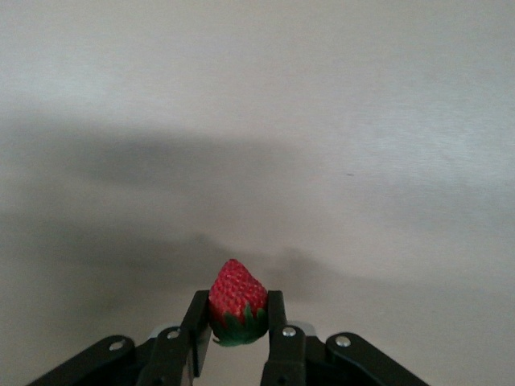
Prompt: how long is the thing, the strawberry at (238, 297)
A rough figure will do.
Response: 4 cm

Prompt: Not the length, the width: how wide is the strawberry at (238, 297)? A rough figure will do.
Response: 3 cm

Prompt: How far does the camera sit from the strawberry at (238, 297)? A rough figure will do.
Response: 14 cm

